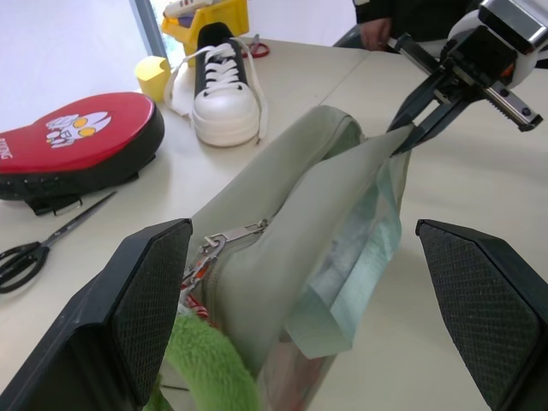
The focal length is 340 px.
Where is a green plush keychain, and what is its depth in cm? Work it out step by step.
Pixel: (200, 353)
Edges: (187, 382), (236, 352)
Apparent size = sqrt((236 - 187)^2 + (382 - 352)^2) = 57 px
Real size: about 1.9 cm
Depth = focal length * real size / apparent size = 340 * 1.9 / 57 = 11.3 cm
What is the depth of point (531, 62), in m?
0.232
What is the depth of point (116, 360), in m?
0.061
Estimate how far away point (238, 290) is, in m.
0.140
